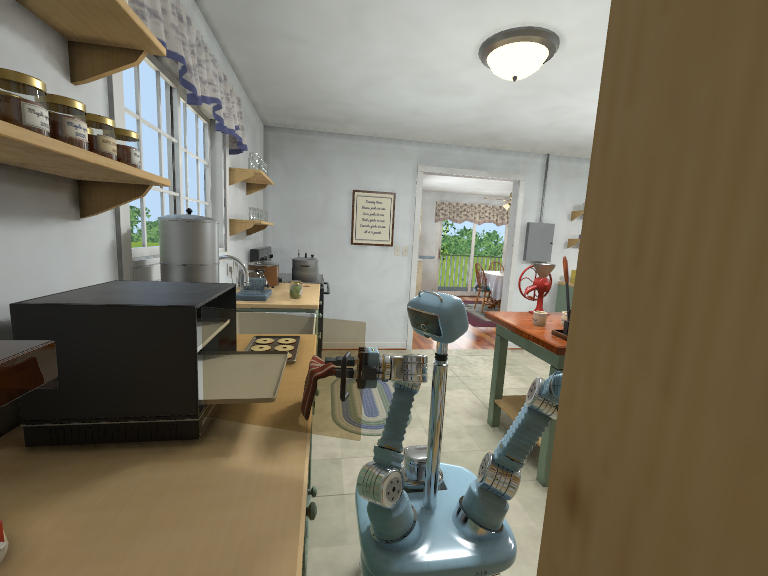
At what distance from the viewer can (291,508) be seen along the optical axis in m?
0.58

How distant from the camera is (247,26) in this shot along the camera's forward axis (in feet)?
6.26

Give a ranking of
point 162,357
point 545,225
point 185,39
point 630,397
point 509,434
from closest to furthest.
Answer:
point 630,397 < point 162,357 < point 509,434 < point 185,39 < point 545,225

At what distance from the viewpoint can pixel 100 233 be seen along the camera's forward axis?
1.04 metres

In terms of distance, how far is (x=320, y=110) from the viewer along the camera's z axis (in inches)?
123.96

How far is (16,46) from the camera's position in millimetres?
743

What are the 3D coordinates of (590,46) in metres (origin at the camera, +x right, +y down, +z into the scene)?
(1.130, -1.322, 1.927)

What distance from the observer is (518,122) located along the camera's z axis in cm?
319.3

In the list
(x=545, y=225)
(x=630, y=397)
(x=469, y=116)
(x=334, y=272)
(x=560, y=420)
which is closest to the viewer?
(x=630, y=397)

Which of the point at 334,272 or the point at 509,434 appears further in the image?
the point at 334,272

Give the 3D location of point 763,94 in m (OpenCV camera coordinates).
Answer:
(0.149, -0.076, 0.138)

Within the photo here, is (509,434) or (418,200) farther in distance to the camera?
(418,200)

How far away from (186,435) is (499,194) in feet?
27.03

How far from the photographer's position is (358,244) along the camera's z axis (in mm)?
4015

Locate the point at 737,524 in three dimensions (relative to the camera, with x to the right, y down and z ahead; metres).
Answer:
(0.143, 0.096, 0.143)

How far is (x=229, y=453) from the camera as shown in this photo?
0.71m

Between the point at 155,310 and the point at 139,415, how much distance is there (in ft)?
0.73

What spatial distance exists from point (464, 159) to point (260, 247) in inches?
98.17

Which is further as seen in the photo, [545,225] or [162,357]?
[545,225]

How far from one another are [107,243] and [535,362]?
411.0 centimetres

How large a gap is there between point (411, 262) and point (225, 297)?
3.25 metres

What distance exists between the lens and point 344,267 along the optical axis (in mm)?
4046

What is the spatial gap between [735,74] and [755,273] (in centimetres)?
8.4
